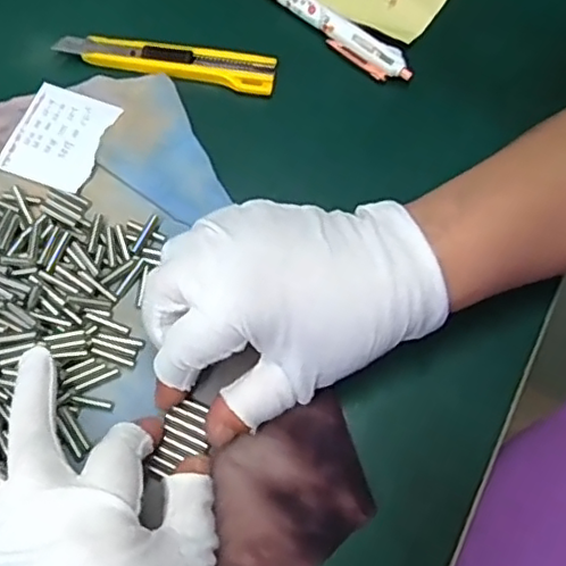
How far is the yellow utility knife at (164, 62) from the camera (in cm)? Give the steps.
Edges: (57, 41), (275, 78)
True span across the view ≈ 13.0 cm
Span in the image = √((275 - 57)² + (78 - 41)²) = 221 px
Focal length ≈ 660 px
Distance from the camera = focal length × true span / span in the image = 660 × 13.0 / 221 = 38.8 cm
